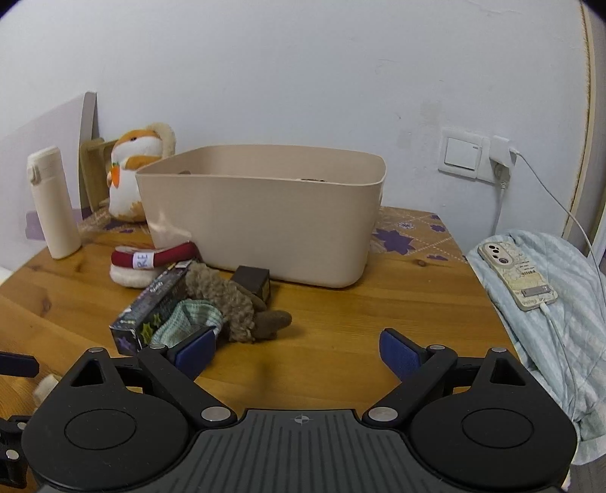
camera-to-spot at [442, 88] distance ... 39.5 cm
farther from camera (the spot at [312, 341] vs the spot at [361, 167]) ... the spot at [361, 167]
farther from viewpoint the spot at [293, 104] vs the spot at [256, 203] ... the spot at [293, 104]
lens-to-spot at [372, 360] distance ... 22.0 cm
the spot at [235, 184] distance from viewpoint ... 24.2 cm
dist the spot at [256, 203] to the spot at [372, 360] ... 17.0 cm
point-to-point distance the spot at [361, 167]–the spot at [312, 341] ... 26.8 cm
